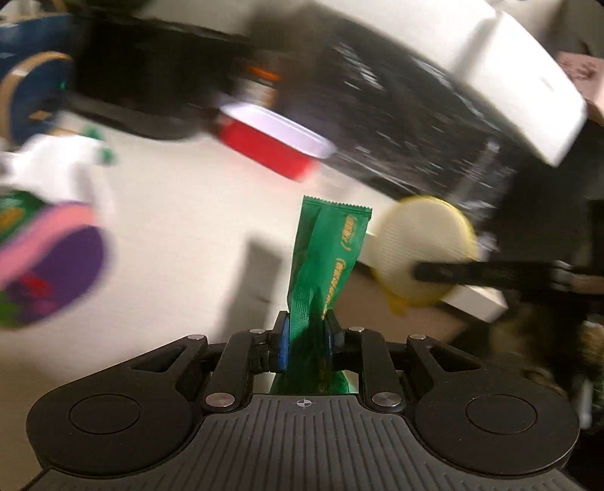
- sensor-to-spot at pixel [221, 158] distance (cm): 36.8
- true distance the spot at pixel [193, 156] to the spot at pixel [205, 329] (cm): 25.4
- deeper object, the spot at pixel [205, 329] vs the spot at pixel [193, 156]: spot at pixel [193, 156]
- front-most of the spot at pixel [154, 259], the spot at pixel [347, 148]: spot at pixel [154, 259]
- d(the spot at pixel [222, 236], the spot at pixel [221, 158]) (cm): 16.3
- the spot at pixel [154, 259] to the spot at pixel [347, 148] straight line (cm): 36.9
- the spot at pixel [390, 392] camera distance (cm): 6.1
